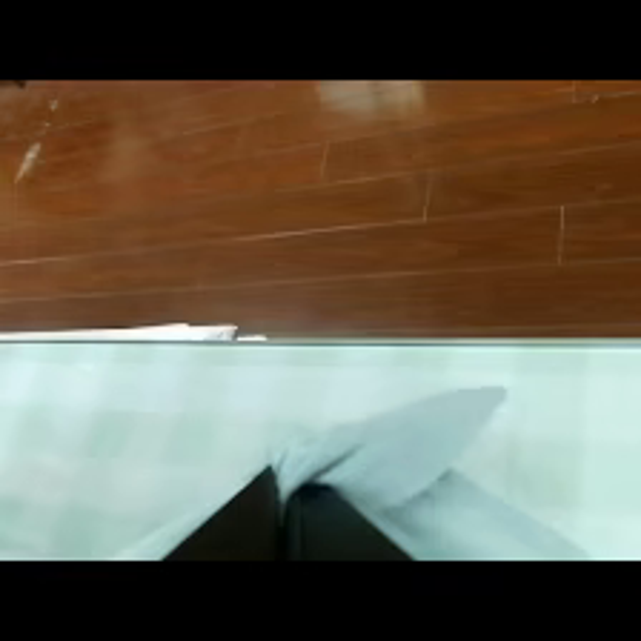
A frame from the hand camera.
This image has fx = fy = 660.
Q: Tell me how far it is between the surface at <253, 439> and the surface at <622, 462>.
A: approx. 22.1 cm
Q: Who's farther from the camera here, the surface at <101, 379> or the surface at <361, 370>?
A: the surface at <101, 379>
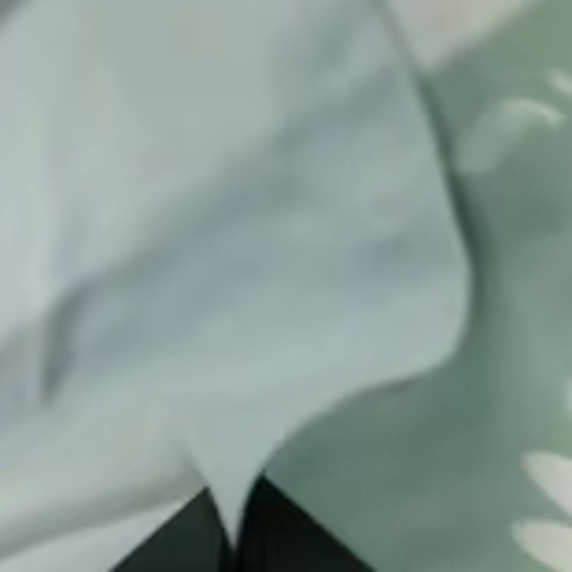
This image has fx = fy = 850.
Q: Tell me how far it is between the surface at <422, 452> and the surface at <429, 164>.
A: approx. 7.5 cm
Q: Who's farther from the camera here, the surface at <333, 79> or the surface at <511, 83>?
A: the surface at <333, 79>
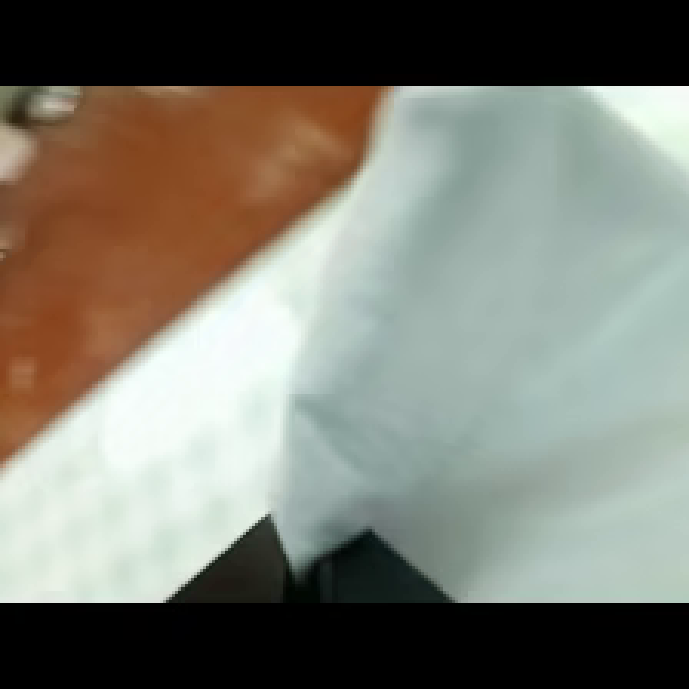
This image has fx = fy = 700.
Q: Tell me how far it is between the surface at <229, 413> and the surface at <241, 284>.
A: approx. 13.9 cm
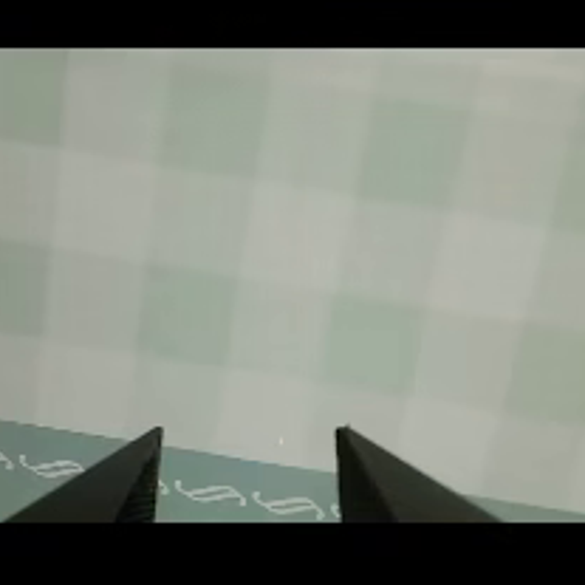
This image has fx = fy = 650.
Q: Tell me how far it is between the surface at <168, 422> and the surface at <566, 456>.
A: approx. 17.6 cm
